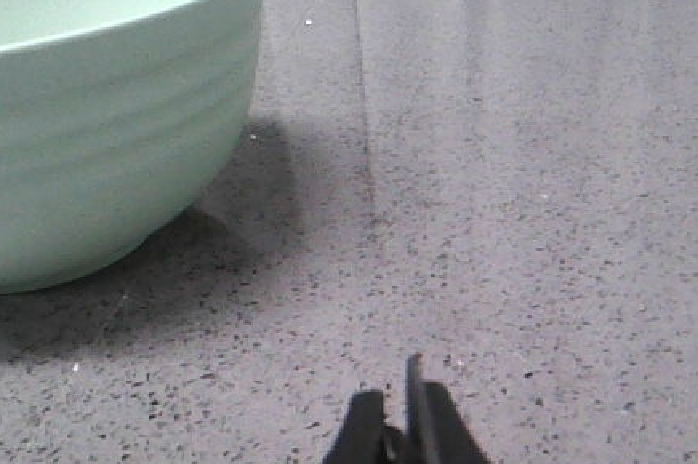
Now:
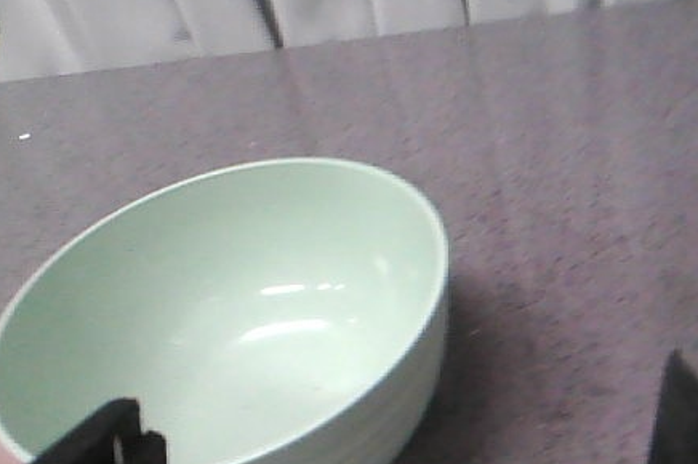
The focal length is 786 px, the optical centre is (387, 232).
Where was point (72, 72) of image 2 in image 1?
out of view
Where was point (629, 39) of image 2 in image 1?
out of view
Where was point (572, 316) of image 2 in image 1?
[412, 149]
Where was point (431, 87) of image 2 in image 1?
out of view
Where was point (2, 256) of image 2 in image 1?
out of view
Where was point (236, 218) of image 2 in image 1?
out of view
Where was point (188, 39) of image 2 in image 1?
out of view
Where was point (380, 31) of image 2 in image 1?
out of view
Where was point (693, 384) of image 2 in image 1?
on the gripper
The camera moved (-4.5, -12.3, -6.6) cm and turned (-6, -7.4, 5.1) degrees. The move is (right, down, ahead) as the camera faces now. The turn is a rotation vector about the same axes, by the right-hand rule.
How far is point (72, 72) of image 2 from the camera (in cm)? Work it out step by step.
Match in image 1: out of view, so can't triangulate
Depth ≈ 87.1 cm
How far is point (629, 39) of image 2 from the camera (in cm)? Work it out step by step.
Match in image 1: out of view, so can't triangulate
Depth ≈ 66.9 cm
